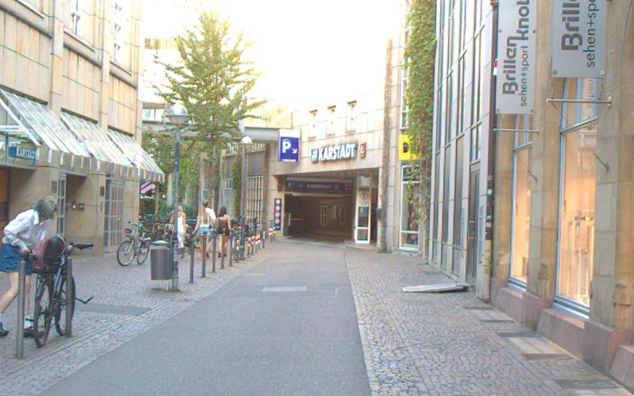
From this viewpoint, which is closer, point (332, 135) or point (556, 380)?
point (556, 380)

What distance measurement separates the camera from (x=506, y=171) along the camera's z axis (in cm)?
1779

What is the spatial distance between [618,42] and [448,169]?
16851mm

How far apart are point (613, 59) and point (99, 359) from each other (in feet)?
19.3

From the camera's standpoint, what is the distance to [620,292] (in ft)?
33.0

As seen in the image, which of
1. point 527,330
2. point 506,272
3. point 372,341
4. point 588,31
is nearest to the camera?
point 588,31

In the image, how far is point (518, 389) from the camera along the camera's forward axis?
912 cm

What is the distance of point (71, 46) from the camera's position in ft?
90.4

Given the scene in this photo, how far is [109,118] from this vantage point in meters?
31.9

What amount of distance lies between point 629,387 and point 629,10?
335 centimetres

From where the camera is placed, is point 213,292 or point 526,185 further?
point 213,292

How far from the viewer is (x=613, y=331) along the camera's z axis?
10.1 m

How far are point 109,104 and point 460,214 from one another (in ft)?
41.3

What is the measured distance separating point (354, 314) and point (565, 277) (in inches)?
125

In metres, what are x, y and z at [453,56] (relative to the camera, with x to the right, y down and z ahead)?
(3.39, -3.38, 26.51)

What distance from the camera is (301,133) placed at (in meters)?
51.3

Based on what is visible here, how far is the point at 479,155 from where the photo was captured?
20.4 m

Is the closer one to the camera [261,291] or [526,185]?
[526,185]

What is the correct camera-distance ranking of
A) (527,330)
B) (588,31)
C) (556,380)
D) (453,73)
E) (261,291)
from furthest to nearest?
(453,73), (261,291), (527,330), (588,31), (556,380)

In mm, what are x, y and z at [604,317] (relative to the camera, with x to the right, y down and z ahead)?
(2845, 1133, 10607)

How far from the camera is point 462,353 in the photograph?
11429mm

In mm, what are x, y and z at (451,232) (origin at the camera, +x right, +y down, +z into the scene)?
(3155, 769, 25045)

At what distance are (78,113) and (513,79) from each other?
54.9 feet
